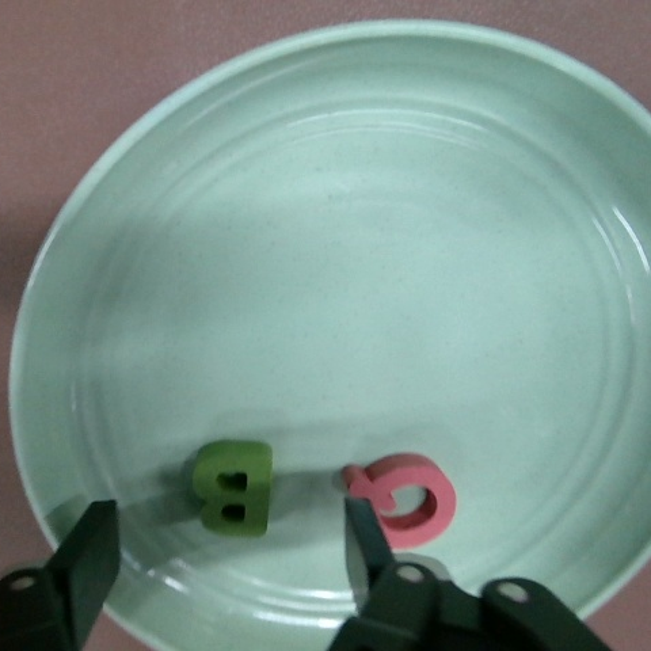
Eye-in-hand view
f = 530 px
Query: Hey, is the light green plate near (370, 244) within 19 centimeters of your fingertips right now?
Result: Yes.
